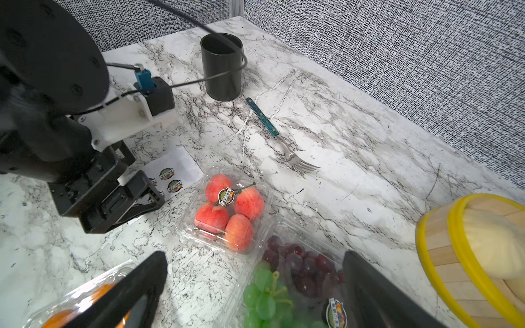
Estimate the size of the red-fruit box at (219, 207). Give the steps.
True span ≈ 12.4 cm
Edges: (193, 196), (267, 227)
Apparent span = √((267 − 193)² + (227 − 196)²) = 80 px
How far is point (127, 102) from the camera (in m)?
0.187
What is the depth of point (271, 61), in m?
0.535
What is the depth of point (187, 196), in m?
0.286
